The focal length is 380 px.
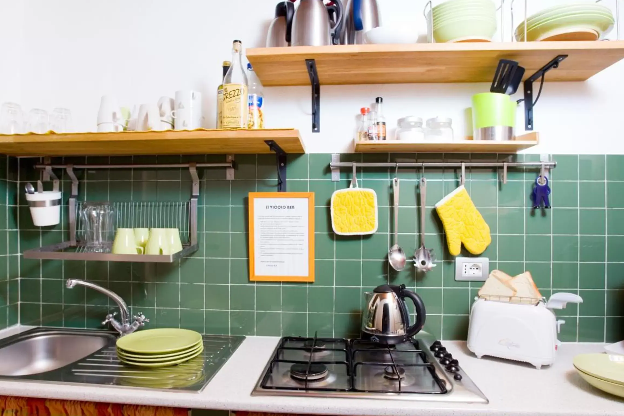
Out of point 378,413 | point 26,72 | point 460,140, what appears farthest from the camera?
point 26,72

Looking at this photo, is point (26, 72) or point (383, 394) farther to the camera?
point (26, 72)

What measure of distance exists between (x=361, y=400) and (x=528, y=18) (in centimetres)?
140

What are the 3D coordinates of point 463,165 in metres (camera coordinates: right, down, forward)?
(0.60, -0.17, 1.52)

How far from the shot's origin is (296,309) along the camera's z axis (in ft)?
5.13

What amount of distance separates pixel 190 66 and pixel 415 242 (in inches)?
46.8

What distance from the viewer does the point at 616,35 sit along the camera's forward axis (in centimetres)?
152

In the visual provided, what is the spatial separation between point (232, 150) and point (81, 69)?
78 centimetres

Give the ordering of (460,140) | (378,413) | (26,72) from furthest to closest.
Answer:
(26,72), (460,140), (378,413)

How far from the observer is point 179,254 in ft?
4.59

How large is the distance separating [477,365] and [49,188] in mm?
1865

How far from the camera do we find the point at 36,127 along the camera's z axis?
150 centimetres

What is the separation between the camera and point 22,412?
1.14 meters

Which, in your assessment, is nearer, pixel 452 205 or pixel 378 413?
pixel 378 413

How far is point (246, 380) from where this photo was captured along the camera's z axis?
1.14 meters

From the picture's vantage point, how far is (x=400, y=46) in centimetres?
129

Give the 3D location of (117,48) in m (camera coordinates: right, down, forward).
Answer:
(-0.83, -0.68, 1.66)

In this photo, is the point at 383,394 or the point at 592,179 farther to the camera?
the point at 592,179

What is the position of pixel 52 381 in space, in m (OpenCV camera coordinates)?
(-0.77, 0.52, 1.10)

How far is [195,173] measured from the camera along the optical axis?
5.21ft

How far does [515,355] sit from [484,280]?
0.32 metres

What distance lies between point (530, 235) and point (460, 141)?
529 mm

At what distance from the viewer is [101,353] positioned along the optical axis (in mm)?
1349
